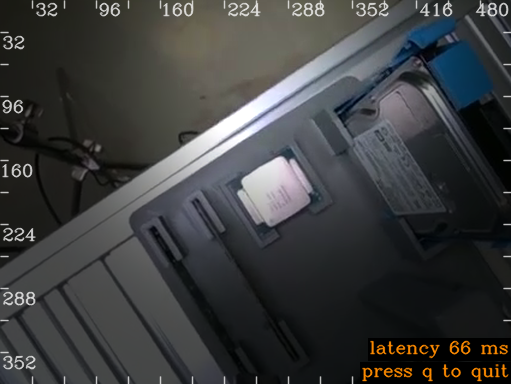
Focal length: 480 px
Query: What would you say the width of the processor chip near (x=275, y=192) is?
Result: The processor chip near (x=275, y=192) is approximately 50 millimeters in width.
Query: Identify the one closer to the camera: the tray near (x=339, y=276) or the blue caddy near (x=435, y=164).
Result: Of the tray near (x=339, y=276) and the blue caddy near (x=435, y=164), the one in front from the camera's view is the blue caddy.
